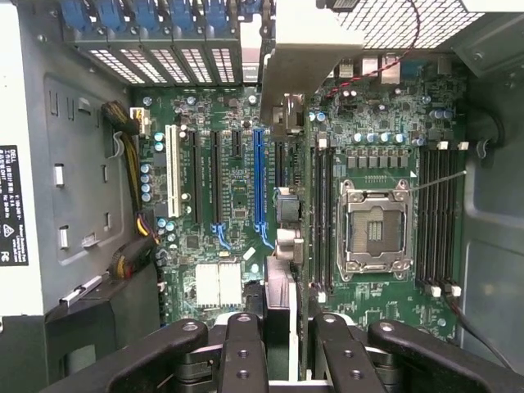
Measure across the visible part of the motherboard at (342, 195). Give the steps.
Actual size ≈ 31.5 cm
Edge pixels: (141, 184), (459, 202)
Size in pixels = √((459 - 141)² + (202 - 184)²) = 319 px
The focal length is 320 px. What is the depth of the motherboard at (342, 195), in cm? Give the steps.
Depth = focal length · actual size / size in pixels = 320 · 31.5 / 319 = 31.6 cm
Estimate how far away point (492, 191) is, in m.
0.29
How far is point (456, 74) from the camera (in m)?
0.31
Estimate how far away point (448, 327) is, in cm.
33.6
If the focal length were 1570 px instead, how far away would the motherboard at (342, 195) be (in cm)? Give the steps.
Depth = focal length · actual size / size in pixels = 1570 · 31.5 / 319 = 155.0 cm
